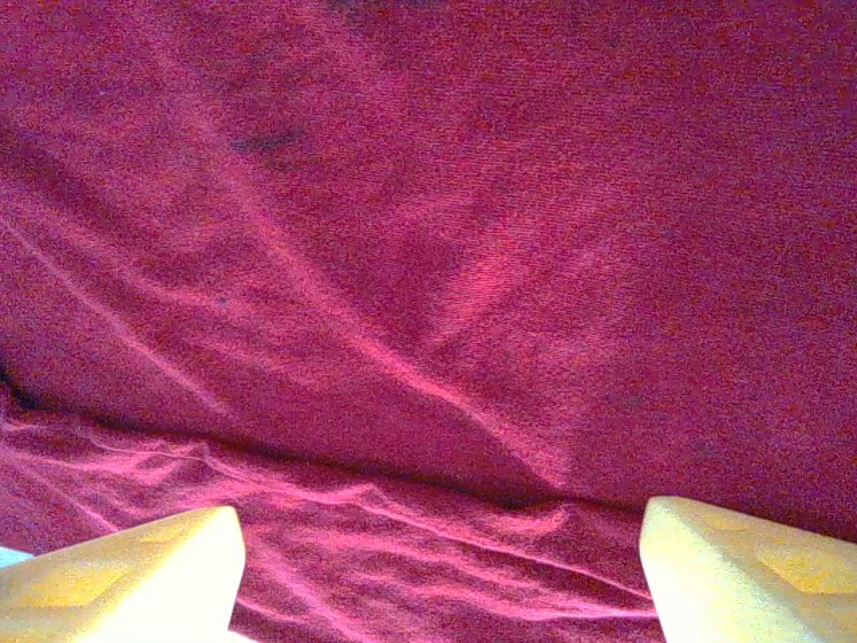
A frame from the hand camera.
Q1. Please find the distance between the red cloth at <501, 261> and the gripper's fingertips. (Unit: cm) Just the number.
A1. 6.6

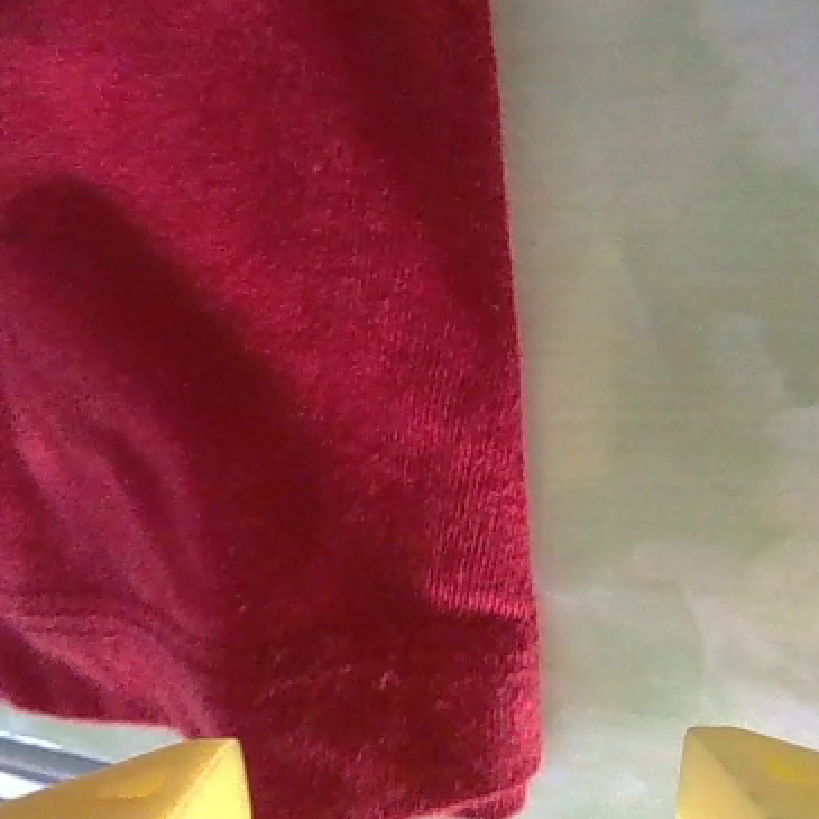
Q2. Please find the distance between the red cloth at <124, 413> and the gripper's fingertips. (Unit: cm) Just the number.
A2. 5.8

